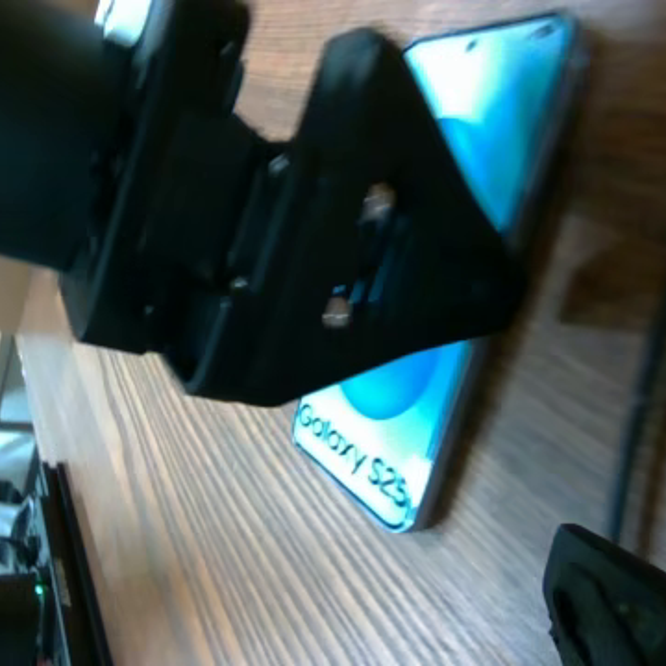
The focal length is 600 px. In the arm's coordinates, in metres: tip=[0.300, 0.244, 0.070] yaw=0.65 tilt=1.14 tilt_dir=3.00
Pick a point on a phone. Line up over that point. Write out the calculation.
Phone: pixel (496, 73)
Spot straight below the gripper: (560, 537)
Gap right in the picture ≈ 0.004 m
Gap up in the picture ≈ 0.120 m
Picture right, in the arm's axes = (cos(yaw), sin(yaw)) = (cos(0.65), sin(0.65)) = (0.796, 0.605)
Picture up, in the arm's axes = (-sin(yaw), cos(yaw)) = (-0.605, 0.796)
Move = gap right × picture right + gap up × picture up = 0.004 × (0.796, 0.605) + 0.120 × (-0.605, 0.796) = (-0.069, 0.098) m
Target = tip + move = (0.300, 0.244) + (-0.069, 0.098) = (0.231, 0.342) m
Length of the move = √((-0.069)² + 0.098²) = 0.120 m
Lined up already (within 0.02 m)? 0.120 ≥ 0.02, so no
